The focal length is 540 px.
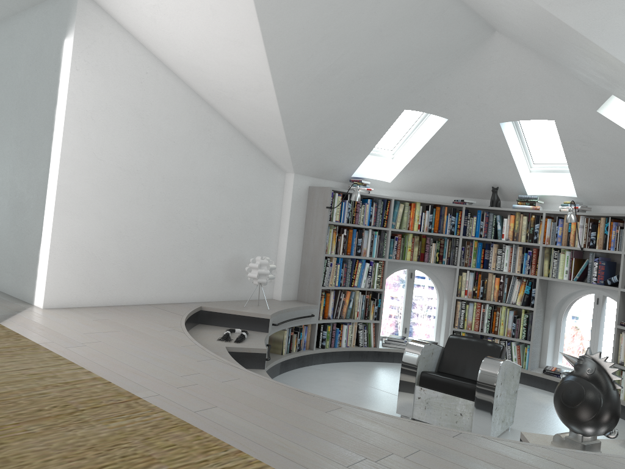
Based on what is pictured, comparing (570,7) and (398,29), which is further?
(398,29)

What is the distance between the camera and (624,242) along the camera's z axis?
558 centimetres

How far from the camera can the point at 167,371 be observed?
2.99 m

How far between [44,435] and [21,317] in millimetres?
4316

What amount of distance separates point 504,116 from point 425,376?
9.61ft

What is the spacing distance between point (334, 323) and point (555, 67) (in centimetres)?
362

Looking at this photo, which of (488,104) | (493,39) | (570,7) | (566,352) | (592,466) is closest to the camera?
(592,466)

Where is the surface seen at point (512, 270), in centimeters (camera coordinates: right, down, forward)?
(243, 64, 658)

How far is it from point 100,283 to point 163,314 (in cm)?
62

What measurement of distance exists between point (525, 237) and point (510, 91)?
1.91 meters

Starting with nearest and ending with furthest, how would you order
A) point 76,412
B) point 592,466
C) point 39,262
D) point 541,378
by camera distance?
point 76,412 < point 592,466 < point 39,262 < point 541,378

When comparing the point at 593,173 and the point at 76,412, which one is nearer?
the point at 76,412

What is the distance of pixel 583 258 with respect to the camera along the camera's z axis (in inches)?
247

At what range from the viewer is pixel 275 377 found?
5565 mm

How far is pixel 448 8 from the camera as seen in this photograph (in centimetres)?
450

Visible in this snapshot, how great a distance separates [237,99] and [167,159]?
867mm

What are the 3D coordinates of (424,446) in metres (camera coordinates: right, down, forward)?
(0.48, 0.97, 2.30)

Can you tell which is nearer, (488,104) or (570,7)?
(570,7)

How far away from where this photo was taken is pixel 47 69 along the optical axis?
466 cm

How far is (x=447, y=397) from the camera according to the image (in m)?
4.47

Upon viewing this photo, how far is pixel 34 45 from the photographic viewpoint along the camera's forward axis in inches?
192

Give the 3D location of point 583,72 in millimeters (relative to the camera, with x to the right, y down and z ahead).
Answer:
(2141, -1151, 4270)

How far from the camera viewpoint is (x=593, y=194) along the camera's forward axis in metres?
6.13
